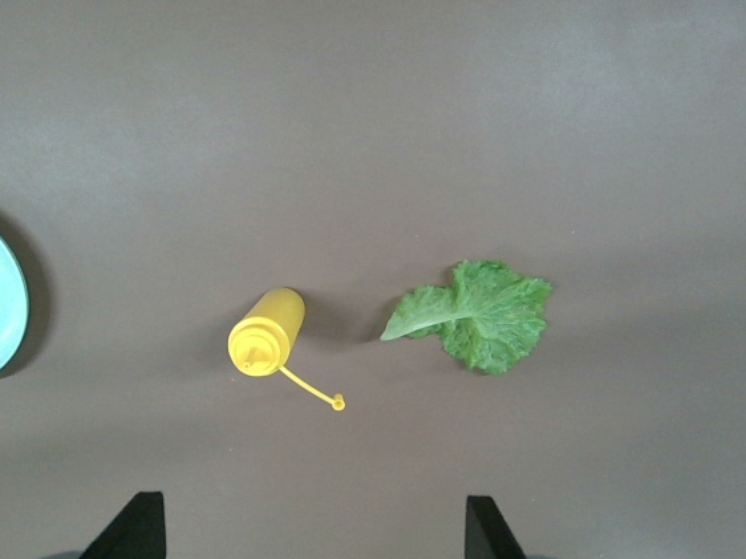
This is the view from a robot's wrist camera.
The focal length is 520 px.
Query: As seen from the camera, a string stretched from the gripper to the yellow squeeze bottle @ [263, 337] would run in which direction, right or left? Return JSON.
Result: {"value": "left"}
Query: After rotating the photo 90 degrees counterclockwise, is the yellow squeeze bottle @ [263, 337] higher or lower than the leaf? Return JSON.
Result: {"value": "lower"}
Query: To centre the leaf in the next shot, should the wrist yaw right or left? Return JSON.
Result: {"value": "right"}
